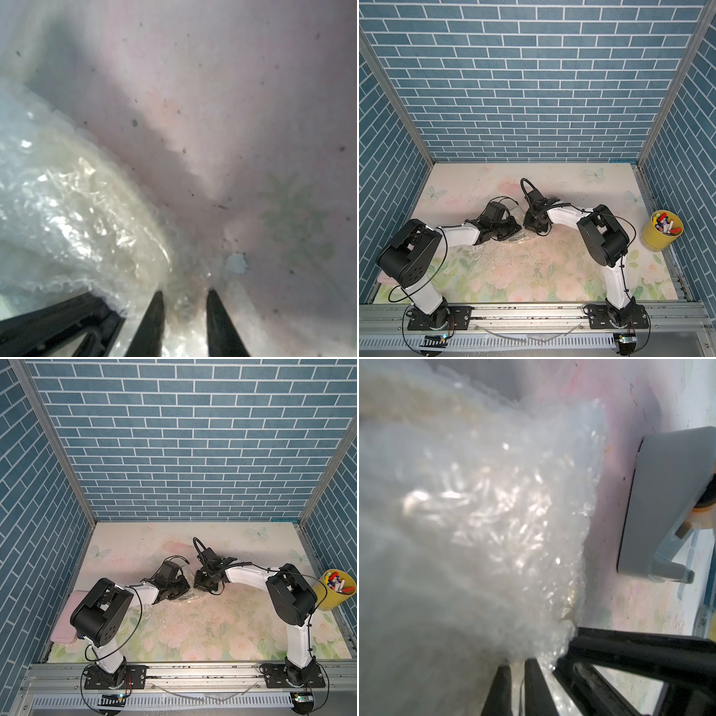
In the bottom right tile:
<question>find the forward offset of the tape dispenser at x=676, y=491 from the fingertips along the tool axis
No need to be exact.</question>
<answer>91 millimetres more.</answer>
<question>Tell me the up/down offset of the tape dispenser at x=676, y=491 relative to the end effector's line of sight in the wrist image. No need to be exact.</question>
<answer>Jog 41 millimetres up.</answer>
<question>Lateral offset direction of the tape dispenser at x=676, y=491 relative to the TCP: left or right?</question>
<answer>I'd say right.</answer>
